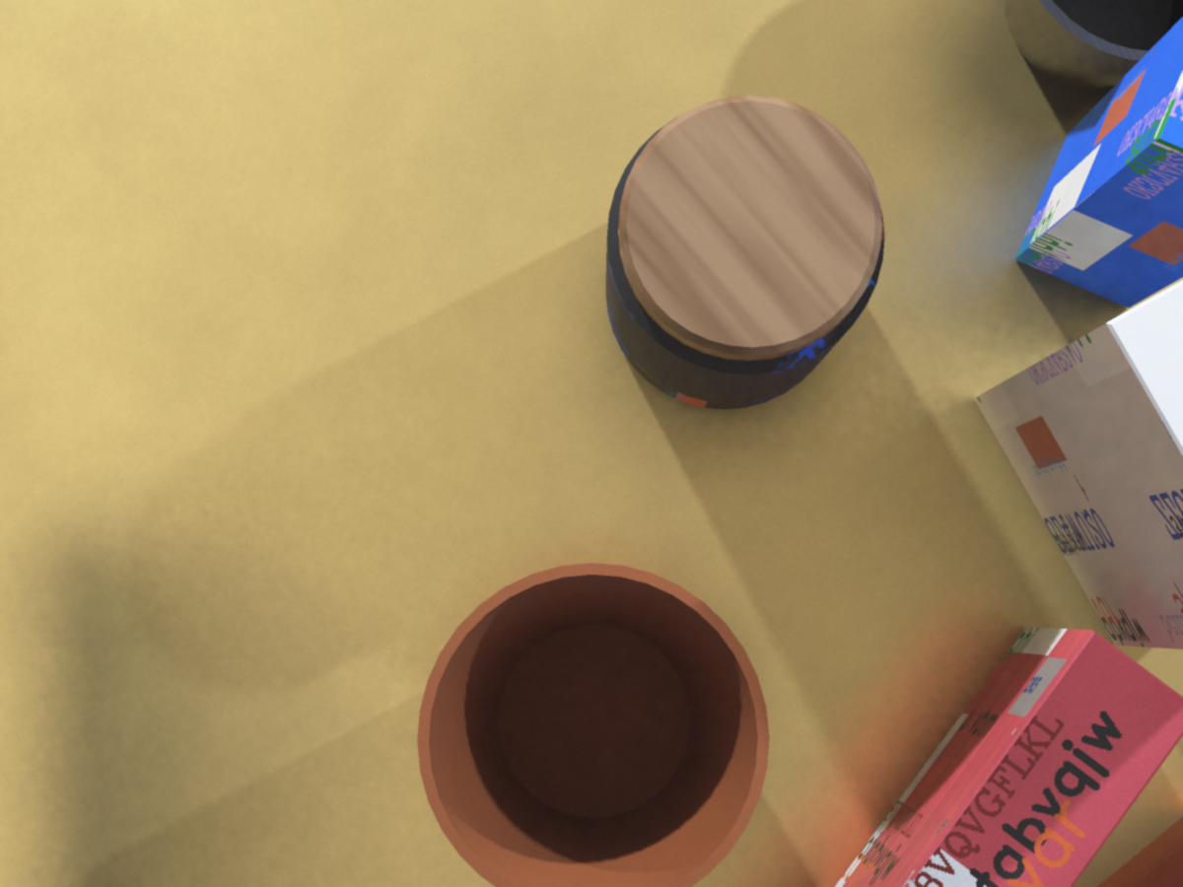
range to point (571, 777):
709 mm
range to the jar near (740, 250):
592 mm
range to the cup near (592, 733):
710 mm
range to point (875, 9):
730 mm
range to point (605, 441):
720 mm
